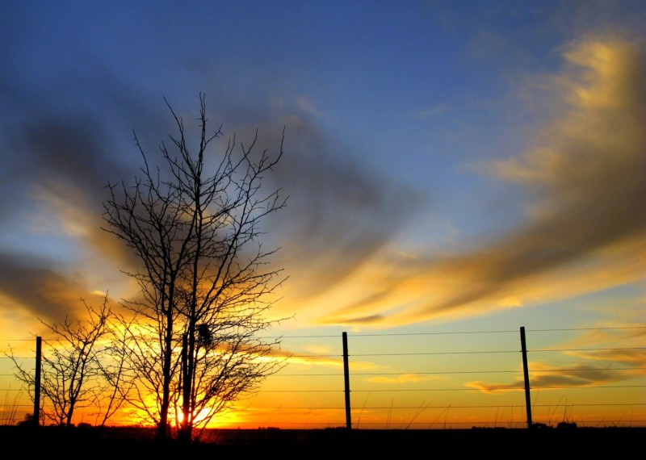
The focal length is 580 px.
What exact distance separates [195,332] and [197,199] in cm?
139

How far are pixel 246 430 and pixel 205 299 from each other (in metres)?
8.79

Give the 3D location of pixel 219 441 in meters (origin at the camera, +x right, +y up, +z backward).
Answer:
(-1.69, -3.43, -9.49)

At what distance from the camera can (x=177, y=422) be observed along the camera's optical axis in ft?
19.2

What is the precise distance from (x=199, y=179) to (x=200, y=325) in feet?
5.00

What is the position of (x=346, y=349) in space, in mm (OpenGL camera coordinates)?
(488, -2544, -12383)

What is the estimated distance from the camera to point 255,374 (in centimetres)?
607

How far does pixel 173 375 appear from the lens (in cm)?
587

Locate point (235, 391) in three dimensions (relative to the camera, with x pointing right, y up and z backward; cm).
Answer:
(-91, -167, -607)

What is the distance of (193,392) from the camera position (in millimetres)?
5914

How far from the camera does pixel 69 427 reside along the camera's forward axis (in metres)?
8.75

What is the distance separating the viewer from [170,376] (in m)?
5.82

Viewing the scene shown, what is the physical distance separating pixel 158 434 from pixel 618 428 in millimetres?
9728

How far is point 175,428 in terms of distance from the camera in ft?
19.7

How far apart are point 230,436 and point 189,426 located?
5.66m

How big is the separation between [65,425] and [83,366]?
0.89 metres

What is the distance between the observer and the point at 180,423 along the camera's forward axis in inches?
231

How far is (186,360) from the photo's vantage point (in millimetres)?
5781
